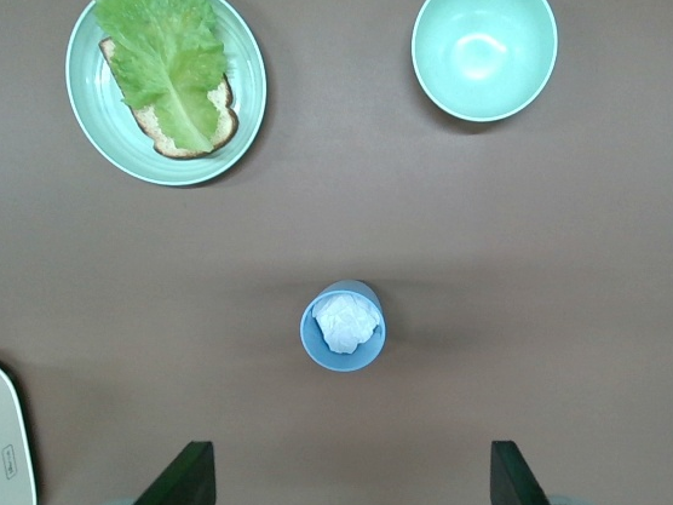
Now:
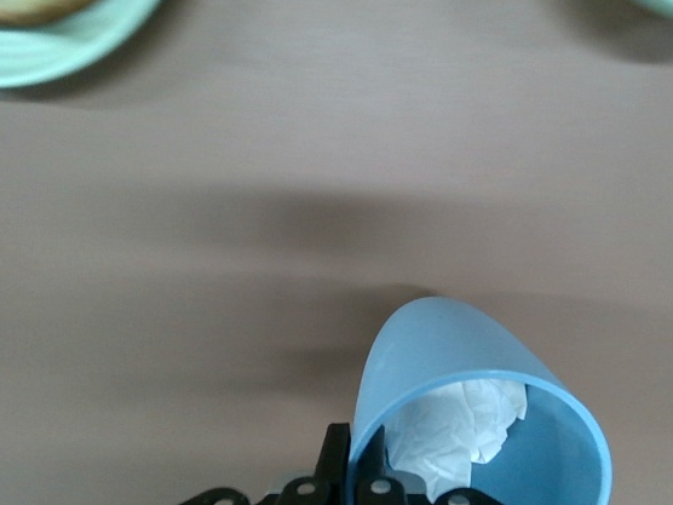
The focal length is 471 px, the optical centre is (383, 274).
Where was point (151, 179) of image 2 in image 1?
[251, 215]
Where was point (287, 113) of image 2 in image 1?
[310, 177]
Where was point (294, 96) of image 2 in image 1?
[313, 170]
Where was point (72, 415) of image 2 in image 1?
[217, 339]
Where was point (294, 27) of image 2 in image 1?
[310, 140]
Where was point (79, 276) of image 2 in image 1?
[220, 265]
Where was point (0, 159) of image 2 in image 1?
[185, 214]
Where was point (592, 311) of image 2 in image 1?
[474, 257]
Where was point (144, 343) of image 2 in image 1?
[251, 296]
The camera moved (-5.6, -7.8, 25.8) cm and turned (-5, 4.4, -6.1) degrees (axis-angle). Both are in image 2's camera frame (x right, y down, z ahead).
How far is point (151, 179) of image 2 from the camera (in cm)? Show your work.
Same point in image 1: (251, 215)
Lens distortion: small
Without the rotation = (251, 215) rotated by (5, -4.4, 6.1) degrees = (218, 154)
Disparity in x = 218 − 151 = 67 px
Pixels from centre = 218 − 383 = -165 px
Depth = (focal length × move right − pixels from centre × move ahead) ÷ disparity = (471 × (-5.6) − (-165) × 25.8) ÷ 67 = (-2637.6 − (-4257)) ÷ 67 = 1619.4 ÷ 67 = 24.2 cm
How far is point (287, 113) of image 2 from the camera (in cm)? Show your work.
Same point in image 1: (310, 177)
Lens distortion: small
Without the rotation = (310, 177) rotated by (5, -4.4, 6.1) degrees = (284, 122)
Disparity in y = 122 − 113 = 9 px, too small to triangulate
Depth ≈ 23.1 cm
